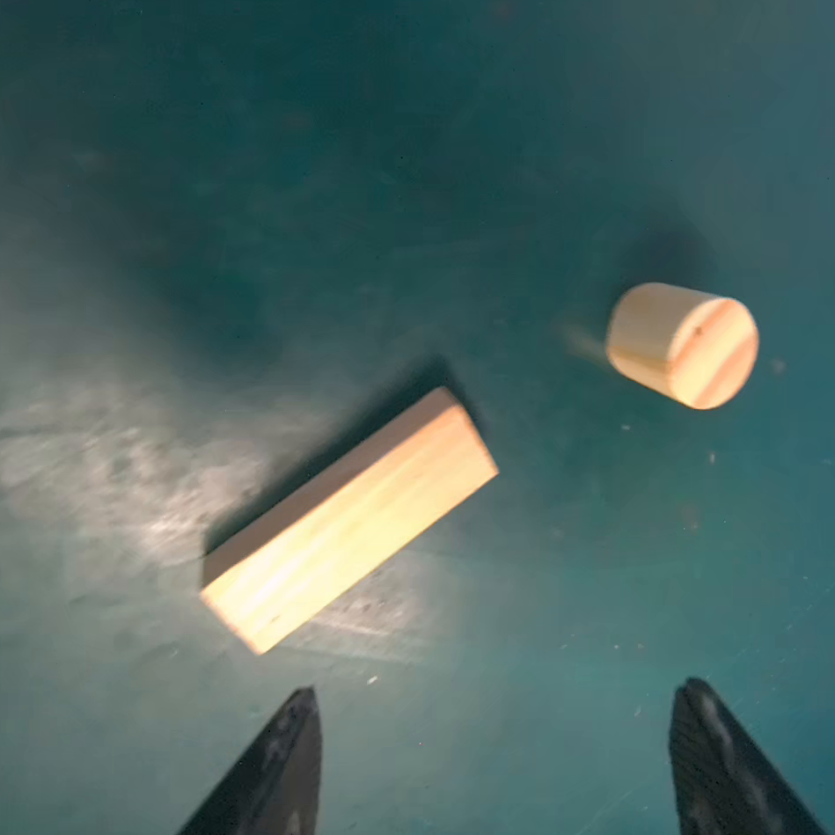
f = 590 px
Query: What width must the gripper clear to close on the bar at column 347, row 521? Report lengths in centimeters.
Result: 3 centimetres
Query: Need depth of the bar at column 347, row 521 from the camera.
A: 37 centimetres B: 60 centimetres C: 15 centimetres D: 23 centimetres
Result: C
